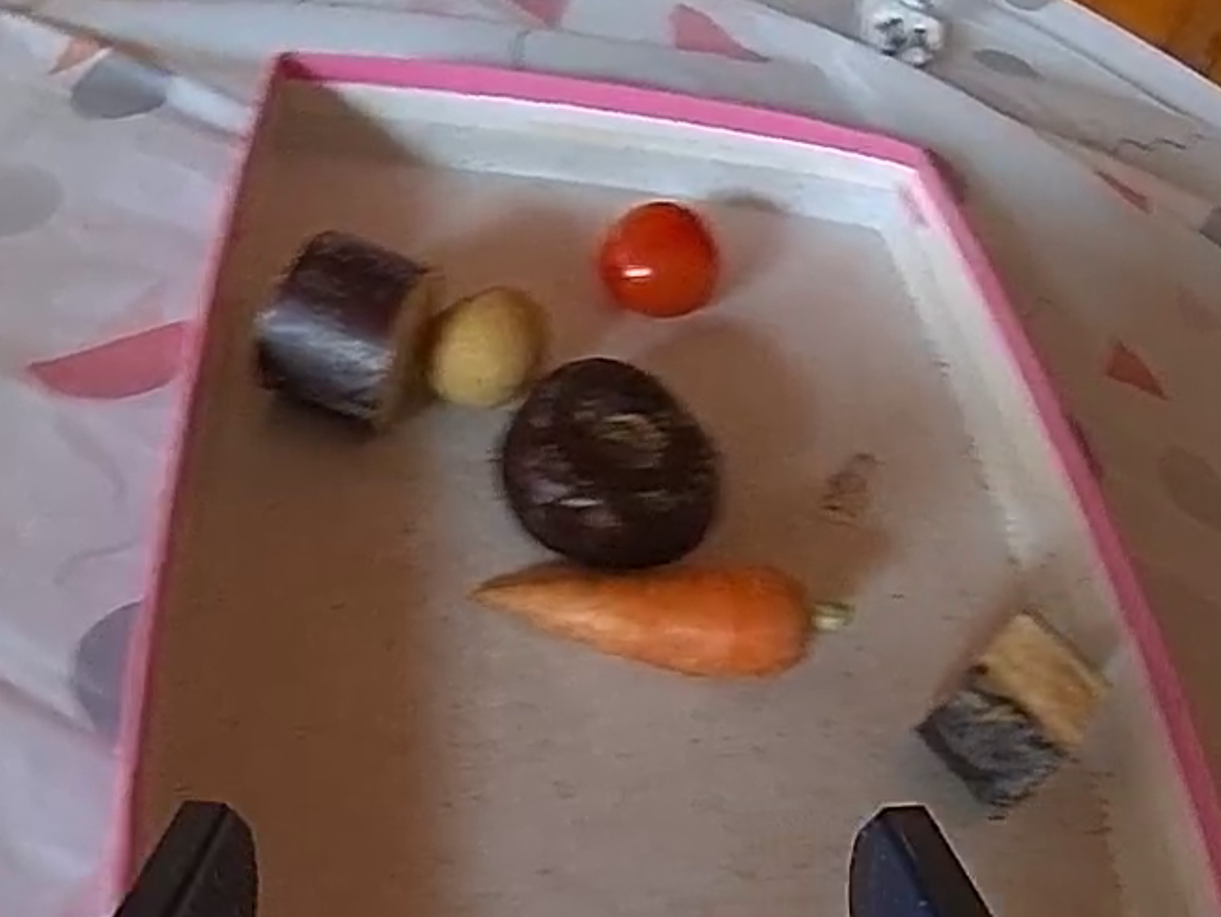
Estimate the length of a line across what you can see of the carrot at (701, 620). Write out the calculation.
Real size: about 5.4 cm
Endpoints: (521, 620), (818, 620)
Size in the image = 818 - 521 = 297 px
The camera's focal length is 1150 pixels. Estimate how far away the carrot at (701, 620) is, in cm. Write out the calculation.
Depth = focal length * real size / size in the image = 1150 * 5.4 / 297 = 20.9 cm
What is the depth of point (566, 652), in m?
0.210
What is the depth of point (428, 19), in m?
0.342
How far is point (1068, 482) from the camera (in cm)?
23.5
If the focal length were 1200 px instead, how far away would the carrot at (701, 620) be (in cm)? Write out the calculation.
Depth = focal length * real size / size in the image = 1200 * 5.4 / 297 = 21.8 cm
